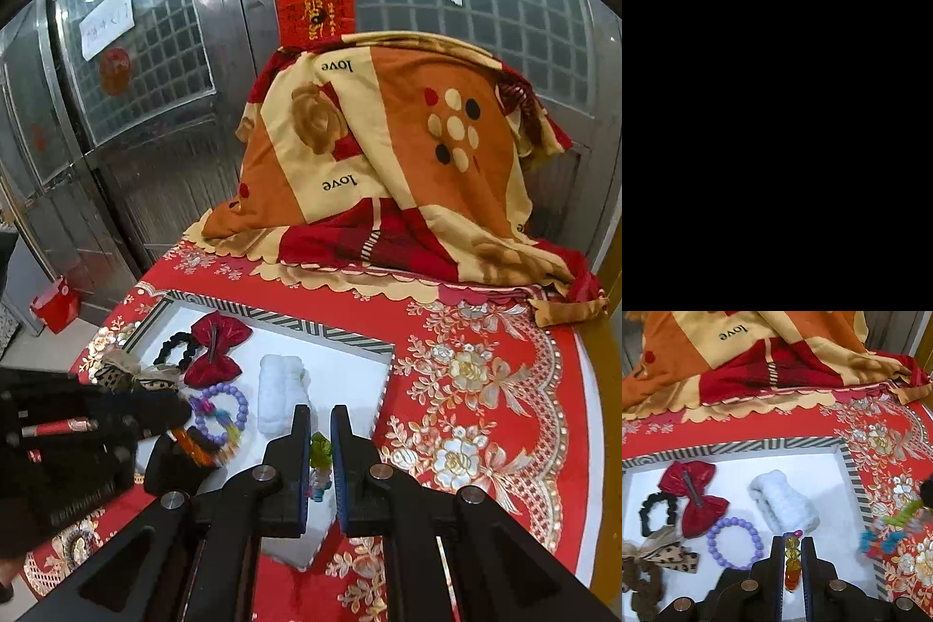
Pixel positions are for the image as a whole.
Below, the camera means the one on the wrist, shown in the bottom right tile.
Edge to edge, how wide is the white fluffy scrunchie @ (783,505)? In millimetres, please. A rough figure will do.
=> 54 millimetres
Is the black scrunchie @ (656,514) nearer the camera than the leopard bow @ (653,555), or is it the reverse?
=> the leopard bow
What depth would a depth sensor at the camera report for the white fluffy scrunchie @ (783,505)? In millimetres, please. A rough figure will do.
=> 231 millimetres
